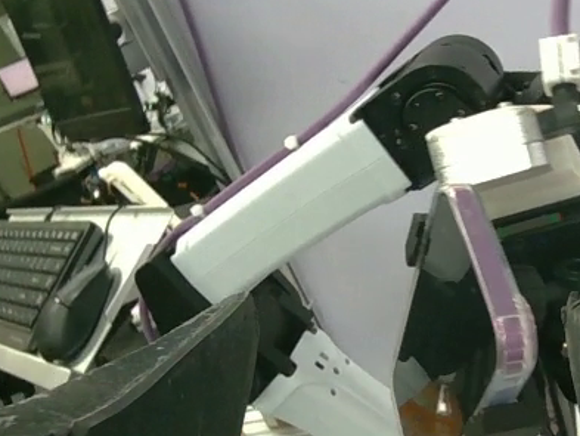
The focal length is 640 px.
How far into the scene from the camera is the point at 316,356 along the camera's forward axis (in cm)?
48.8

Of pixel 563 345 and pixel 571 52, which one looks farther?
pixel 563 345

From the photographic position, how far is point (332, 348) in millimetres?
505

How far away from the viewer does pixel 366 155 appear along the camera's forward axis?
356mm

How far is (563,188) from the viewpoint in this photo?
255 millimetres

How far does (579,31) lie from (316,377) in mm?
424

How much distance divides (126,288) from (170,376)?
551 millimetres

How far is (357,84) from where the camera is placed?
69.0cm

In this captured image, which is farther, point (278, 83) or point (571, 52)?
point (278, 83)

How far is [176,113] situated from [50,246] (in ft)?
0.66

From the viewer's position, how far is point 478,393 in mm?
192

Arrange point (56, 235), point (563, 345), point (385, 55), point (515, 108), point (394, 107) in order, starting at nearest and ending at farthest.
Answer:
point (515, 108), point (563, 345), point (394, 107), point (385, 55), point (56, 235)

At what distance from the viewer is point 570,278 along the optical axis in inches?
10.11

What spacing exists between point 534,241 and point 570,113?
2.30 inches

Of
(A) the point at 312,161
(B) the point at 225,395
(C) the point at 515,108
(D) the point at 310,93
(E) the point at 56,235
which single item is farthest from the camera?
(E) the point at 56,235

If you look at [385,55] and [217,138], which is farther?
[217,138]

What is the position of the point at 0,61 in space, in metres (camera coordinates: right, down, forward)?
(-1.892, -1.047, 4.755)

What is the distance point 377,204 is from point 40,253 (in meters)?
0.52

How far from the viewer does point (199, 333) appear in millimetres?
119

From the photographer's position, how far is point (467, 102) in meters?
0.32

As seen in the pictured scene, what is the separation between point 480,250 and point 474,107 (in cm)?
14.7

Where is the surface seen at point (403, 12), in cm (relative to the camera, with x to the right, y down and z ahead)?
(11.7, -21.0, 64.8)

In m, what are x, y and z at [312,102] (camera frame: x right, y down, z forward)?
(0.028, -0.129, 0.728)
